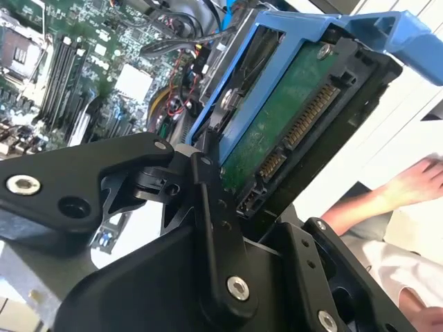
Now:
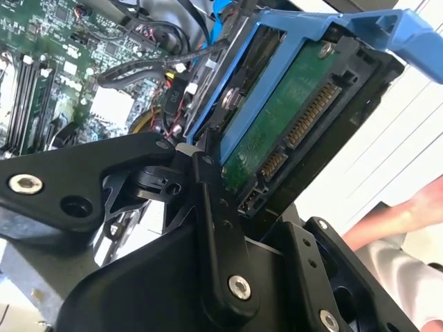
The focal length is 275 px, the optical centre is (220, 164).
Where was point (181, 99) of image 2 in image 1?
[195, 77]
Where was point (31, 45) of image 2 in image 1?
[69, 29]
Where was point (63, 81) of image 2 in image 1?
[93, 61]
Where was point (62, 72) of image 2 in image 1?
[93, 53]
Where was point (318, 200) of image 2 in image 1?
hidden
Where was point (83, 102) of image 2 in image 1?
[109, 79]
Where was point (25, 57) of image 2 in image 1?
[66, 38]
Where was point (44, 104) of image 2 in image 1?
[76, 80]
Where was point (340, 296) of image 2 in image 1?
on the gripper
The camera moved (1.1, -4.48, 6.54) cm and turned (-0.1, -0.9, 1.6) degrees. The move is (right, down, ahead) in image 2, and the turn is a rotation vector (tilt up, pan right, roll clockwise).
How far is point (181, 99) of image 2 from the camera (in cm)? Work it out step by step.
In image 1: (195, 77)
Lens distortion: small
Without the rotation = (195, 77) rotated by (0.1, 0.9, -1.6) degrees = (197, 77)
Disparity in y = 77 - 99 = -22 px
Pixels from centre = 77 - 164 = -87 px
Depth = (focal length * move down - pixels from centre * move ahead) / disparity = (275 * (-4.48) - (-87) * 6.54) / (-22) = (-1232 - (-568.98)) / (-22) = -663.02 / (-22) = 30.1 cm
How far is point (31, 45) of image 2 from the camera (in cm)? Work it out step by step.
In image 1: (69, 29)
Lens distortion: small
Without the rotation = (69, 29) rotated by (0.1, 0.9, -1.6) degrees = (71, 34)
Disparity in x = 71 - 31 = 40 px
Pixels from centre = 71 - 220 = -149 px
Depth = (focal length * move right - pixels from centre * move ahead) / disparity = (275 * 1.1 - (-149) * 6.54) / 40 = (302.5 - (-974.46)) / 40 = 1276.96 / 40 = 31.9 cm
